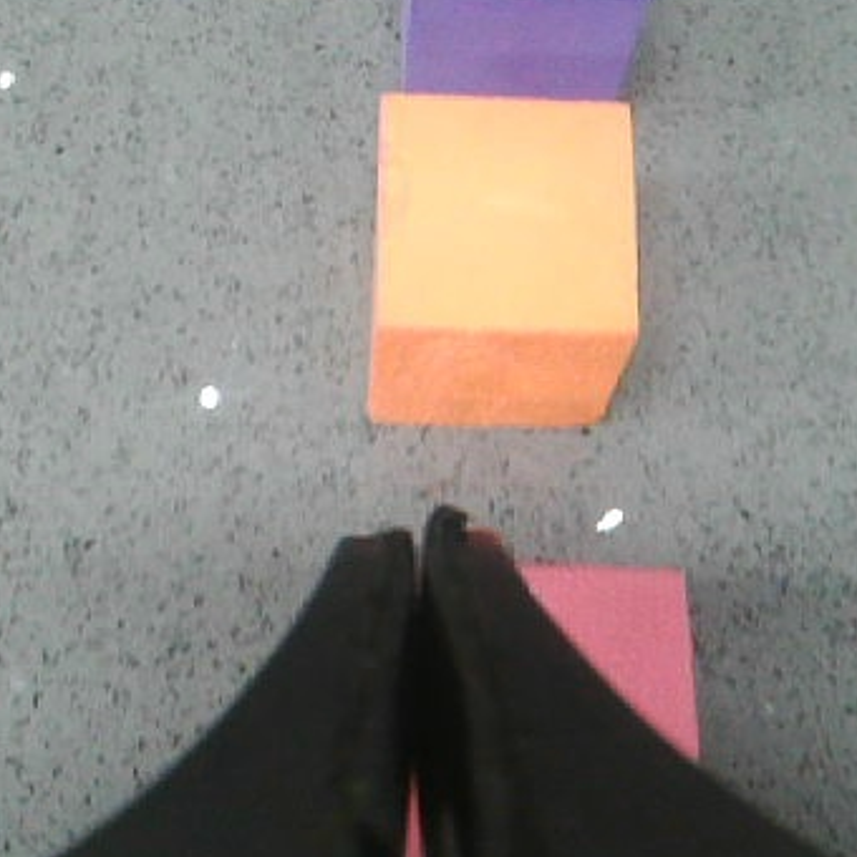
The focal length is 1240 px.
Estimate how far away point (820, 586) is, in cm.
30.7
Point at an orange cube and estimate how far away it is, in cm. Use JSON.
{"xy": [505, 240], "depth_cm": 27.7}
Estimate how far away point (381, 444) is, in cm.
31.7
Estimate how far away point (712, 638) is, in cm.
30.0
